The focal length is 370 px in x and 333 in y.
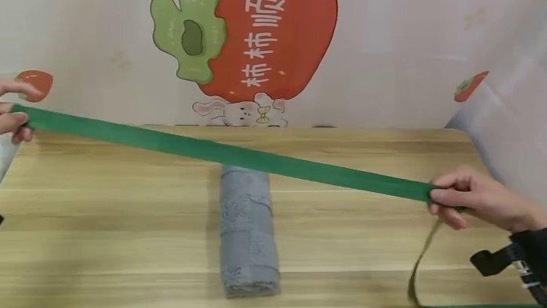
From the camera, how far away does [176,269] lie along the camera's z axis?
0.627 m

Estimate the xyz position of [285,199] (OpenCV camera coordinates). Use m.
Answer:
(0.023, 0.096, 0.725)

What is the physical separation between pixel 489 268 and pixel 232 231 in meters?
0.349

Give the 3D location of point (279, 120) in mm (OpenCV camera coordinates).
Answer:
(13, -86, 832)

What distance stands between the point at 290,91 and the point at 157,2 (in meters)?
0.321

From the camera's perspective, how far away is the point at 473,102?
31.92 inches

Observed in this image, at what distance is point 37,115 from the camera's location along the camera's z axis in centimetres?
38.3

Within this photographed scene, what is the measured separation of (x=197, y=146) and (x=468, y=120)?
2.263ft

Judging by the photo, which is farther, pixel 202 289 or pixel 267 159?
pixel 202 289

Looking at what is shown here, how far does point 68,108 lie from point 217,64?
313mm

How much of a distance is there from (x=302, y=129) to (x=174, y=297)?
45.8 centimetres

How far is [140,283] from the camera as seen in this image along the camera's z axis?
612mm

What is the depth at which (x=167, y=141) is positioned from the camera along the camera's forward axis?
15.69 inches

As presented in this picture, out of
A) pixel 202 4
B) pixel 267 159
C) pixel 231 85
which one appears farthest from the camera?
pixel 231 85

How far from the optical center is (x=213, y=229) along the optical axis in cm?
67.5

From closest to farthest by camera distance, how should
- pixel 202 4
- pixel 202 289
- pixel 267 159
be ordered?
pixel 267 159 < pixel 202 4 < pixel 202 289

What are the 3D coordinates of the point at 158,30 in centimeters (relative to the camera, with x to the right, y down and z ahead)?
(-19.6, -23.3, 59.7)

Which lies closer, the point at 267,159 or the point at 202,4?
the point at 267,159

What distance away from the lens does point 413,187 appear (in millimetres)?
451

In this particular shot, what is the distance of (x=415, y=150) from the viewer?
2.815 ft

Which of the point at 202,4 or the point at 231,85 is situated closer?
the point at 202,4

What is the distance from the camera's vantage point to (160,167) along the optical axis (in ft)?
2.464

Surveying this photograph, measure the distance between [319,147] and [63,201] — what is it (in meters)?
0.540
